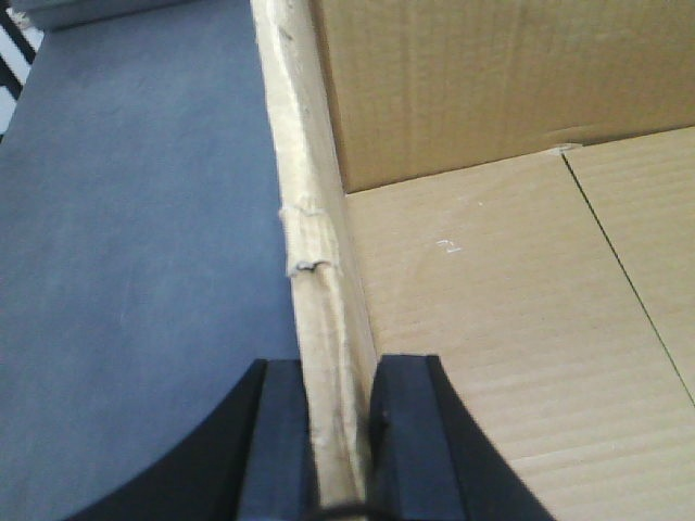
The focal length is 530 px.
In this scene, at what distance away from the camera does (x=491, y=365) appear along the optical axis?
0.913 ft

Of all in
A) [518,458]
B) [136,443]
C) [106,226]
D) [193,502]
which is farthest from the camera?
[106,226]

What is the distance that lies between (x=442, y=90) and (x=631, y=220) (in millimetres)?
136

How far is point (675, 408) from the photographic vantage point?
0.258 m

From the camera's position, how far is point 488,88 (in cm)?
29.1

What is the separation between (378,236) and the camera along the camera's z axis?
12.89 inches

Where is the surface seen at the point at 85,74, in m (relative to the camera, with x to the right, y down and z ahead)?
(-0.386, -0.251, 0.835)

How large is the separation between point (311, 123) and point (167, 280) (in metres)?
0.466

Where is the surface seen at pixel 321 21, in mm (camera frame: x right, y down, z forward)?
(-5, -97, 241)

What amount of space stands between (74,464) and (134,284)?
18.1 cm

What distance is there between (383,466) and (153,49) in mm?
885

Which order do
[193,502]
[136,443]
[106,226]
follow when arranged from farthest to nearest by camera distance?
[106,226] → [136,443] → [193,502]

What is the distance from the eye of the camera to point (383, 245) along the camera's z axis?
0.323 m

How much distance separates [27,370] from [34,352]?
0.066 ft

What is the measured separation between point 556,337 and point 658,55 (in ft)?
0.525

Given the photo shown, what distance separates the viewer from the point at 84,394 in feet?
1.658

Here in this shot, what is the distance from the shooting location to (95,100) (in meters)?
0.788

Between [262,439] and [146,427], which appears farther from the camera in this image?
[146,427]

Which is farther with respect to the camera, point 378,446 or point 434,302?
point 434,302

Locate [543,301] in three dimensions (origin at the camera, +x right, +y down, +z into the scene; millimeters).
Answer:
(115, 36, 295)

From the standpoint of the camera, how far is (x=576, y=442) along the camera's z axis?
256 mm

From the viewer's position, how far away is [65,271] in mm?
601

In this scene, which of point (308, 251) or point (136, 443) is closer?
point (308, 251)
